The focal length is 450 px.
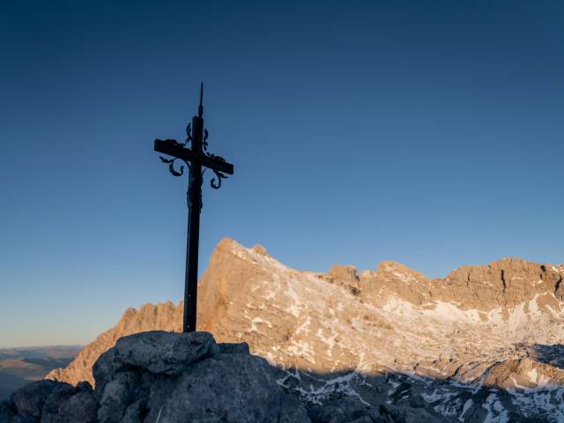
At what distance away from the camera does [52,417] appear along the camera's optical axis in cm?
1243

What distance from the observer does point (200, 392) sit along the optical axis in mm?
11164

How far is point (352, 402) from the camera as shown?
16.1m

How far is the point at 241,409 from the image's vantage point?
1112 centimetres

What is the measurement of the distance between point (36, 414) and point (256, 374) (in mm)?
6677

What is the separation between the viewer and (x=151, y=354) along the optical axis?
1185 cm

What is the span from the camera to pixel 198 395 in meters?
11.1

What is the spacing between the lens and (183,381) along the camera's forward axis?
451 inches

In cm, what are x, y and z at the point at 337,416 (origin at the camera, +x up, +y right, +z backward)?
(-651, 178, -1415)

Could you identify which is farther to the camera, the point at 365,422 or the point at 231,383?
the point at 365,422

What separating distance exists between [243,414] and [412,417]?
6602mm

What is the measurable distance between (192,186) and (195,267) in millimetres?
2702

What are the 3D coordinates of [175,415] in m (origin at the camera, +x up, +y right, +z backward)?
(-4.94, -2.57, -10.77)

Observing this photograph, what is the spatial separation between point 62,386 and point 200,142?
883 centimetres

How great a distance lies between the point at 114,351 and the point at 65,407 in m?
1.96

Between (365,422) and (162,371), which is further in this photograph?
(365,422)

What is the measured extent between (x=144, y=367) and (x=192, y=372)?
54.9 inches

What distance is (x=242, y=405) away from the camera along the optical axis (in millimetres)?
11203

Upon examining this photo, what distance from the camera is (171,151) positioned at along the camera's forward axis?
47.2ft

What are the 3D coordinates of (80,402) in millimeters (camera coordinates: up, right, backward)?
(-5319, -5613, -12406)
